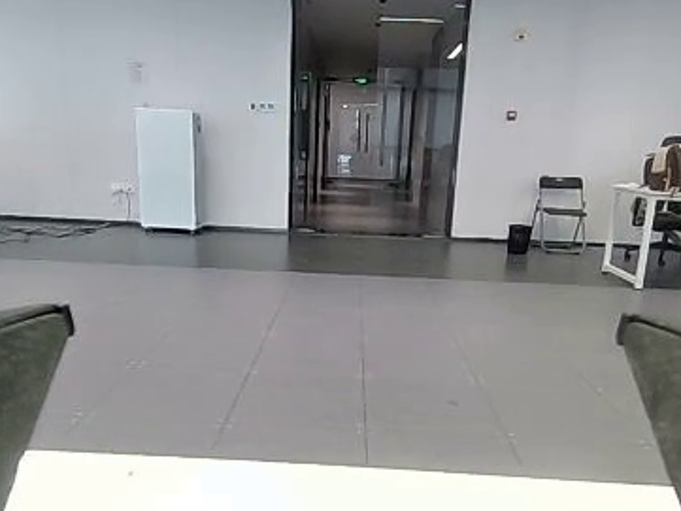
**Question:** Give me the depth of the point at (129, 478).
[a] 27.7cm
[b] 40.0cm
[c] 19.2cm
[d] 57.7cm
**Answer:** b

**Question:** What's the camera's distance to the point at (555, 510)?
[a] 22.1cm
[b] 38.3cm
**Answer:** b

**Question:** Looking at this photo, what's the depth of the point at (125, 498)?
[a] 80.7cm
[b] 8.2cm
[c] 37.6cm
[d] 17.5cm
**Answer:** c

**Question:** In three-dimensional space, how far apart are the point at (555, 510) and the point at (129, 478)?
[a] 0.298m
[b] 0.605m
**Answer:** a

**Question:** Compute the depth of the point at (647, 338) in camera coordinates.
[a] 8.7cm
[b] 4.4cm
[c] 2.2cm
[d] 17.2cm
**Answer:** a

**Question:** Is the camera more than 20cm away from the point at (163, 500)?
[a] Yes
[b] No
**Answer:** a

